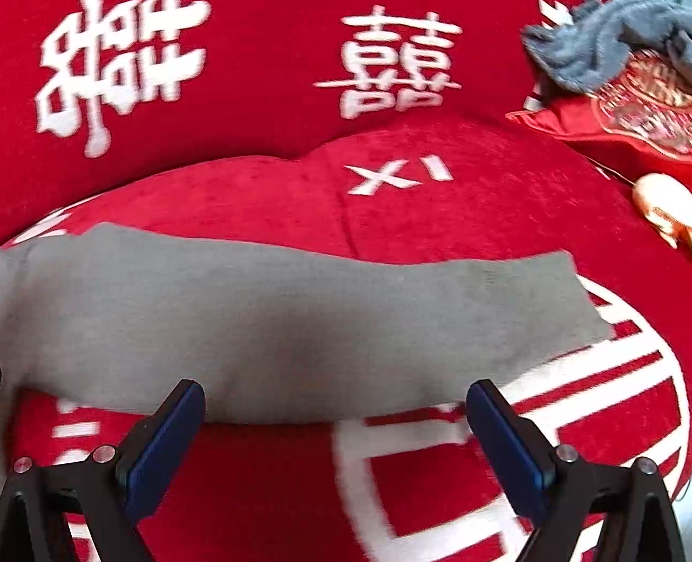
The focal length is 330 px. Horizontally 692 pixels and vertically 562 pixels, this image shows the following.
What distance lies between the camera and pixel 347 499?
122 mm

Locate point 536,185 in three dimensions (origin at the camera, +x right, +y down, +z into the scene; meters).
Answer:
(0.195, -0.098, 0.289)

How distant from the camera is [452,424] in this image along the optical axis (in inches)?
6.04

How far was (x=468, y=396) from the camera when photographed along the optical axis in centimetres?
10.6

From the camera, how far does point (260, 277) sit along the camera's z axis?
20.2cm

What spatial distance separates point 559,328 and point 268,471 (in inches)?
7.34

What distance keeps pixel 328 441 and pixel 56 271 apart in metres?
0.244

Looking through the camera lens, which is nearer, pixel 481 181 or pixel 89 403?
pixel 89 403

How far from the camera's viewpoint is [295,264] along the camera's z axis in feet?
0.703

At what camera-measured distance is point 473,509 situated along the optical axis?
12.1 centimetres

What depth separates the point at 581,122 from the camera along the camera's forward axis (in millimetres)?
337

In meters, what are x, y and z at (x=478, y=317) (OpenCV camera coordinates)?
(0.083, 0.022, 0.196)

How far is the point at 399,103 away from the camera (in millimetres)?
374

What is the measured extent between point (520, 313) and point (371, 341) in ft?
0.327

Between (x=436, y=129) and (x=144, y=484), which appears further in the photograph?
(x=436, y=129)

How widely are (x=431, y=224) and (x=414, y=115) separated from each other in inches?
8.39

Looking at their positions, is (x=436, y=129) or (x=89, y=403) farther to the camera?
(x=436, y=129)

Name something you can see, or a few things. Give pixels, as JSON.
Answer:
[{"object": "grey fluffy cloth", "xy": [635, 42]}, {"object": "red embroidered cushion", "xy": [678, 150]}]
